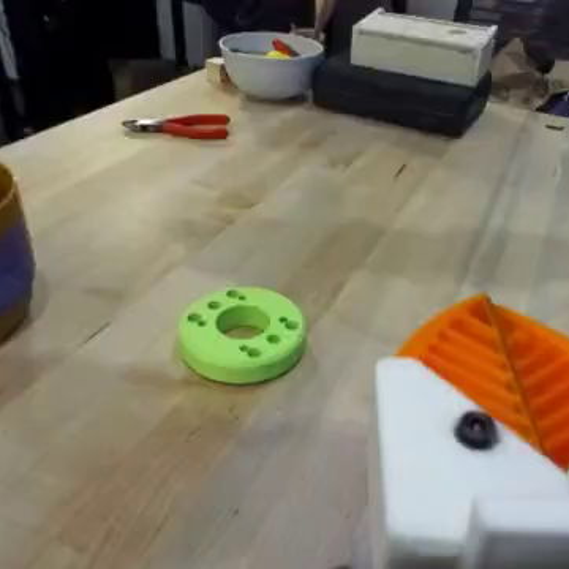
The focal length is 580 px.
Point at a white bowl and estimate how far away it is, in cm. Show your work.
Position in the image: (274, 79)
Endpoints: (225, 65), (316, 65)
Span in the image = 316 - 225 = 91 px
True span ≈ 13.1 cm
Distance from the camera = focal length × true span / span in the image = 580 × 13.1 / 91 = 83.5 cm
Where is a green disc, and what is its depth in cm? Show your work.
Position in the image: (234, 357)
Endpoints: (179, 335), (305, 335)
Span in the image = 305 - 179 = 126 px
True span ≈ 8.6 cm
Distance from the camera = focal length × true span / span in the image = 580 × 8.6 / 126 = 39.6 cm
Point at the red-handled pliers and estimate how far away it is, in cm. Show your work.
Position in the image: (203, 127)
Endpoints: (125, 127), (223, 127)
Span in the image = 223 - 125 = 98 px
True span ≈ 12.3 cm
Distance from the camera = focal length × true span / span in the image = 580 × 12.3 / 98 = 72.8 cm
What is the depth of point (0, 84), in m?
2.373
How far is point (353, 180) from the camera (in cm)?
66.1
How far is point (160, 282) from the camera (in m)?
0.473
